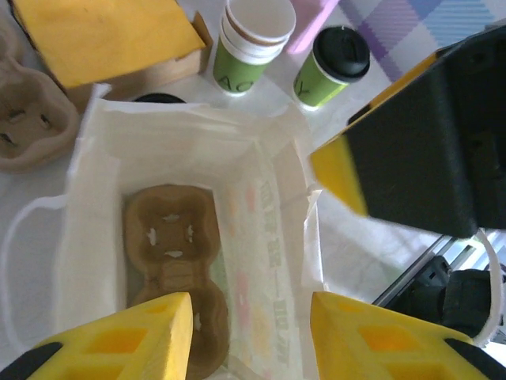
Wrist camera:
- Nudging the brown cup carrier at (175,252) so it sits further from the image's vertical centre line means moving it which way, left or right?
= left
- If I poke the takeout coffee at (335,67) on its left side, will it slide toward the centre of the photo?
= no
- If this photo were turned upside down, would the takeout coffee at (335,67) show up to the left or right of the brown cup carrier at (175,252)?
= left
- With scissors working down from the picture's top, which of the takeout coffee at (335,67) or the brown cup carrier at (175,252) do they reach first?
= the takeout coffee
